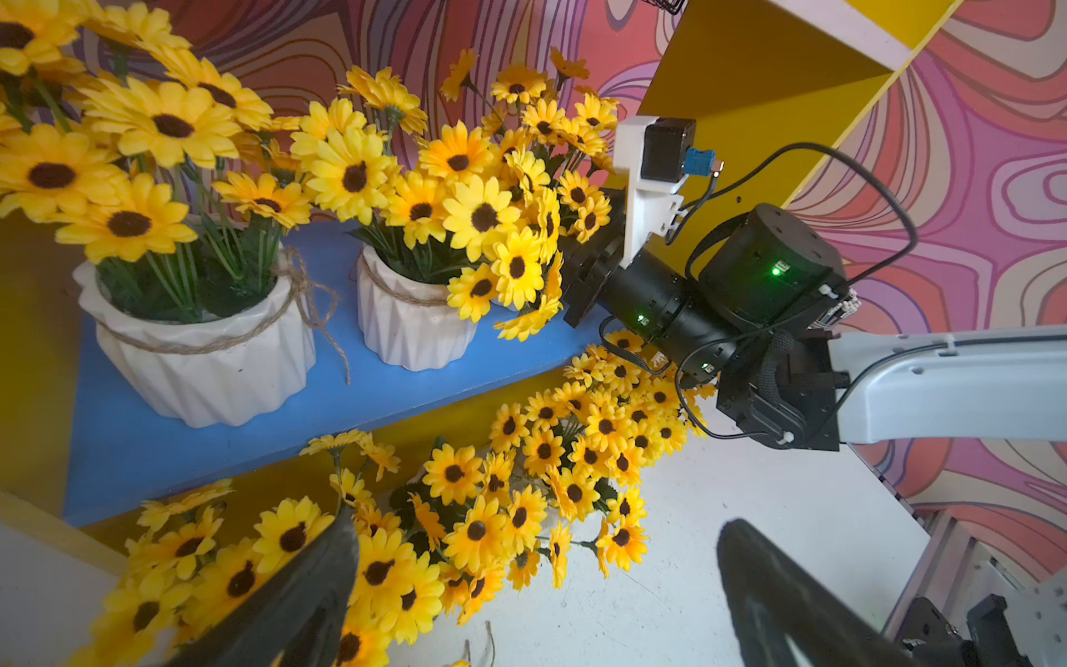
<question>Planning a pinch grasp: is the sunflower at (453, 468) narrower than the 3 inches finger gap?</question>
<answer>Yes.</answer>
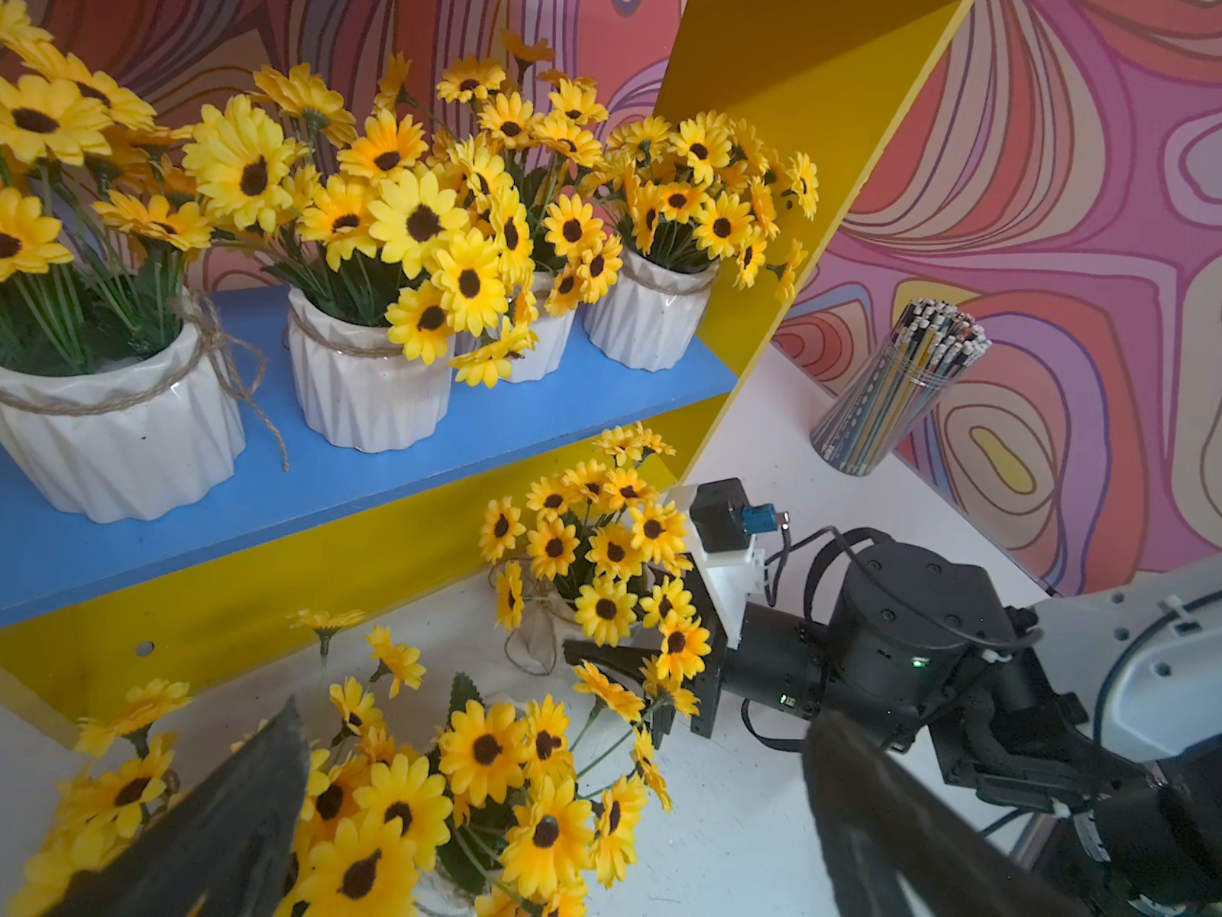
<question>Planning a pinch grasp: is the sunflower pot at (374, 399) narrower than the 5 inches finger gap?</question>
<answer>Yes.</answer>
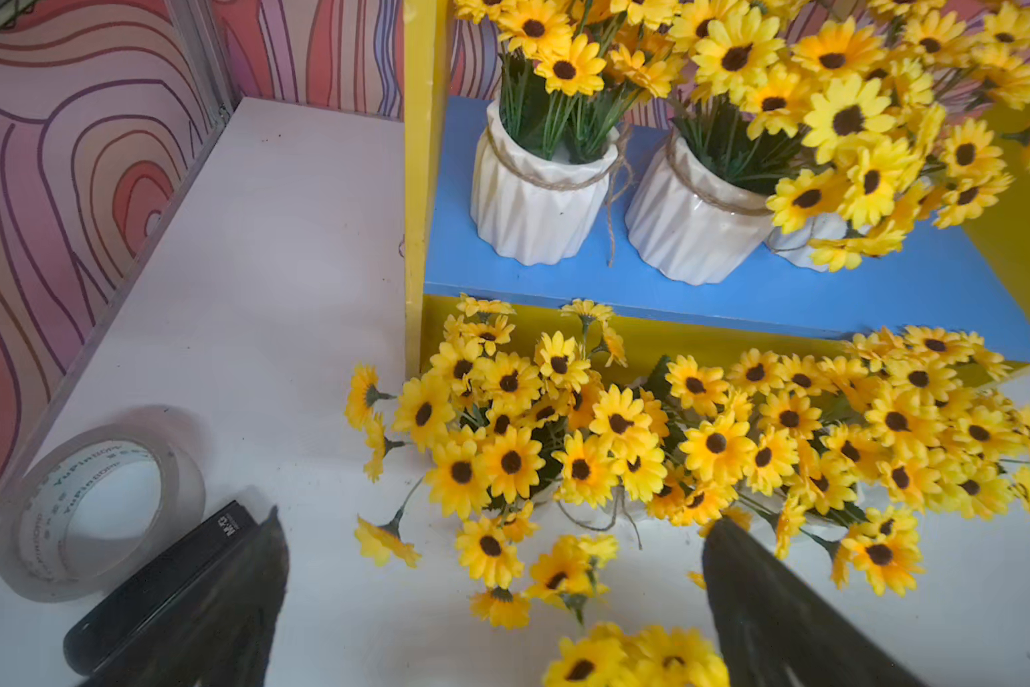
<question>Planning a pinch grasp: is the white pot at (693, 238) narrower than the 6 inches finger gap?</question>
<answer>Yes.</answer>
